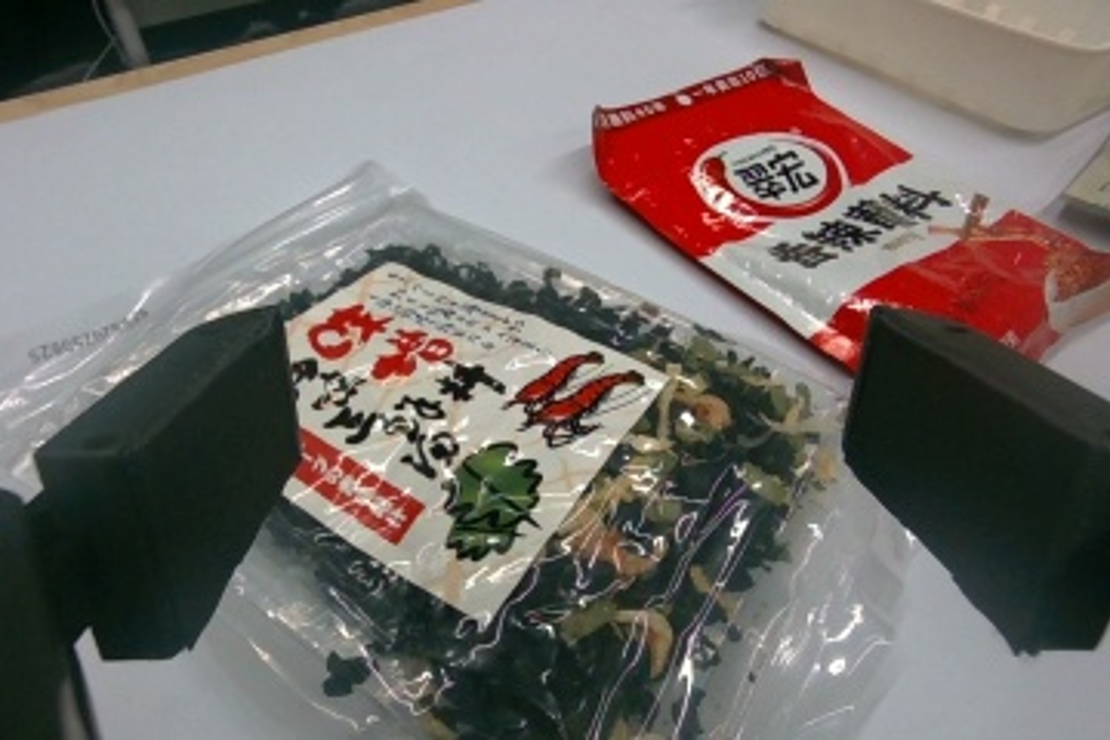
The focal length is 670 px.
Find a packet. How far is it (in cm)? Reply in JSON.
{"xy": [781, 192], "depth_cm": 31.8}
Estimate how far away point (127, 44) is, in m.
1.436
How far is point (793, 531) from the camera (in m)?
0.184
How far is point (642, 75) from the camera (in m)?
0.415
